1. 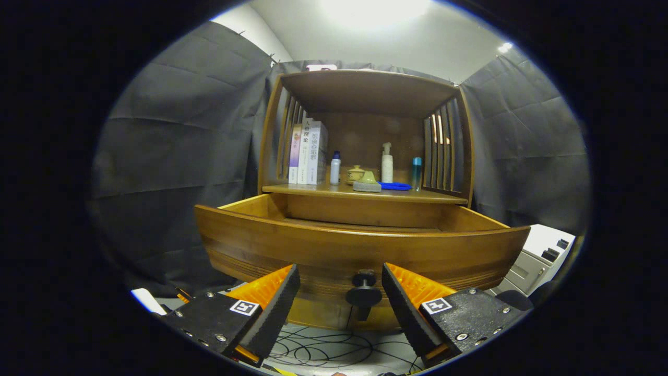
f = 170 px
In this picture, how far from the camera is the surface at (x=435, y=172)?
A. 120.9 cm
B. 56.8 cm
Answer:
B
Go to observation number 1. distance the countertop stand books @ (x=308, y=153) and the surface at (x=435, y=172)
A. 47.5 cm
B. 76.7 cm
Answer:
A
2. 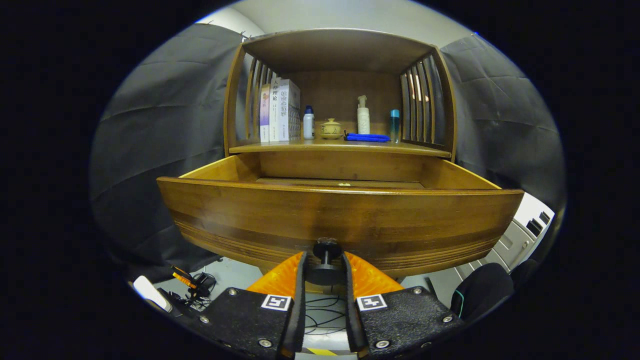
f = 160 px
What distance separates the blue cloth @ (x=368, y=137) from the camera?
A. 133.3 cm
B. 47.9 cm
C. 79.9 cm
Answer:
B
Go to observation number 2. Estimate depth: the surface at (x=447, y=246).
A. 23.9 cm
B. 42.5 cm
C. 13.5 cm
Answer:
C
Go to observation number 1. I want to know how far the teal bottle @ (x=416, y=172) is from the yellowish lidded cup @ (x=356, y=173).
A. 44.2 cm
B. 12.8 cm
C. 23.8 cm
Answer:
C
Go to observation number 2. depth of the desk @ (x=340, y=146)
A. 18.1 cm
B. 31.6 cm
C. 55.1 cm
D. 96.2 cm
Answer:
B
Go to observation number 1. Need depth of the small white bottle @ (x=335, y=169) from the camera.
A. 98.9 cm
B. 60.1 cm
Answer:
B
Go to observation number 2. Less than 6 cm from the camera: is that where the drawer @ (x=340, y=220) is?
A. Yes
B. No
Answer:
B
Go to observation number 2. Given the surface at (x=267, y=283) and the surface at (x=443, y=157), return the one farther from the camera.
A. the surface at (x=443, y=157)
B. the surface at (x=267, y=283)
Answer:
A
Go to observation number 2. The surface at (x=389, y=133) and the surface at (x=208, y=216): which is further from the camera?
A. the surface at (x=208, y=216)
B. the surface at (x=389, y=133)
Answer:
B
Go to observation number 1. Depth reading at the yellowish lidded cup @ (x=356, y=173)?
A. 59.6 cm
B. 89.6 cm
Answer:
A
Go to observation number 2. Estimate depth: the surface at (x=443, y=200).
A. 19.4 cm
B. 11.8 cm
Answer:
B
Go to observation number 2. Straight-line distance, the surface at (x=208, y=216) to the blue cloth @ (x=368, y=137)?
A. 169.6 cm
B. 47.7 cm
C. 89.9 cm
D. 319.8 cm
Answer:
B
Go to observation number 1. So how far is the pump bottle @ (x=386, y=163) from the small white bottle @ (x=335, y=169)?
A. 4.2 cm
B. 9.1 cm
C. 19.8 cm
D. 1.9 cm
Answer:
C
